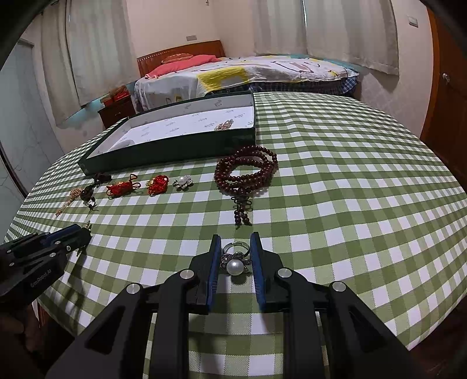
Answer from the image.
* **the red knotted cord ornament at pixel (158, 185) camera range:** 0.186 m
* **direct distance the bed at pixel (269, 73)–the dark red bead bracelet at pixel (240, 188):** 0.768 m
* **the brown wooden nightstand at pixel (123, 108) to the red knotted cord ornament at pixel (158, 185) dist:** 2.245 m
